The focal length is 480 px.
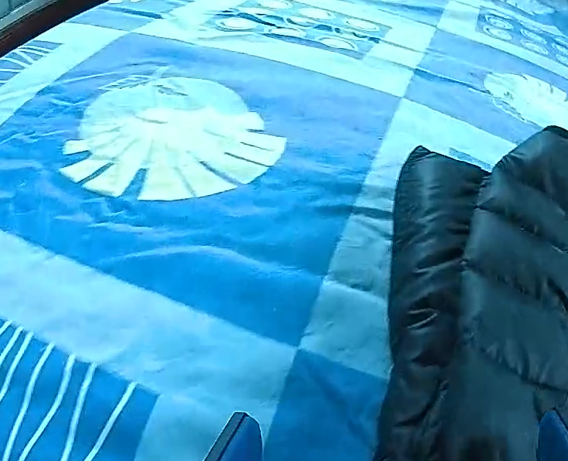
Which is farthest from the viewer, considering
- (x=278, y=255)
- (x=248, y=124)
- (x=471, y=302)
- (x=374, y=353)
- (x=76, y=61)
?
(x=76, y=61)

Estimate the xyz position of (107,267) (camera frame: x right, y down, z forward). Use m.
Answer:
(-0.081, 0.014, 0.205)

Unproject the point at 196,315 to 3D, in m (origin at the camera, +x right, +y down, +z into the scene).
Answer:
(-0.036, 0.033, 0.191)

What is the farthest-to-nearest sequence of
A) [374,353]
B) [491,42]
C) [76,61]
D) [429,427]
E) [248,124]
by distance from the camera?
1. [491,42]
2. [76,61]
3. [248,124]
4. [374,353]
5. [429,427]

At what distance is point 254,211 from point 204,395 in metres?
0.100

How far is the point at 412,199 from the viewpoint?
0.210m

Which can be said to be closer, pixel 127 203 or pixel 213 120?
pixel 127 203

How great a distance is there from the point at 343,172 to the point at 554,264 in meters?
0.134

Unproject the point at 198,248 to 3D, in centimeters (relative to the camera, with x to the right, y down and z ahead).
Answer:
(-3.9, 0.7, 21.6)

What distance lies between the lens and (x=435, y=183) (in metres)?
0.211

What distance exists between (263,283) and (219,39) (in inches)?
11.00

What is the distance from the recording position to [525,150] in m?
0.218

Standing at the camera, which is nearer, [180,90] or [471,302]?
[471,302]

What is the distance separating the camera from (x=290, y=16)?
0.461 meters

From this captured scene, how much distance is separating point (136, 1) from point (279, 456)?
48.9 centimetres

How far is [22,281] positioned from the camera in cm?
19.7

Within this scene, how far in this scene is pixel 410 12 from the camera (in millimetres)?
531

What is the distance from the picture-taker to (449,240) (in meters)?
0.180

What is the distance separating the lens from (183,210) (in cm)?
23.4

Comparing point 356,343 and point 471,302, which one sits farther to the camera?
point 356,343

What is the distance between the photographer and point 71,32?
0.404 meters

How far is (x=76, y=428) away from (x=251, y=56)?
31.3 centimetres

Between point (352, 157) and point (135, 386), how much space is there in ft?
0.599
